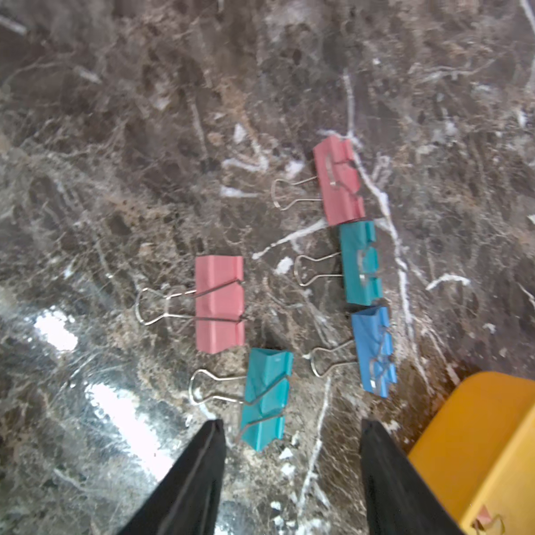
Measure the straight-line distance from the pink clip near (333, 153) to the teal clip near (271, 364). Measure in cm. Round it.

13 centimeters

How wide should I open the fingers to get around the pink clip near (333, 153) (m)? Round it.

0.03 meters

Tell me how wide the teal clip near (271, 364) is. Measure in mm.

26 millimeters

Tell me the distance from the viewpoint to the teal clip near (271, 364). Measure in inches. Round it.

7 inches

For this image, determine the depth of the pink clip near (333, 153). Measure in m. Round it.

0.18 meters

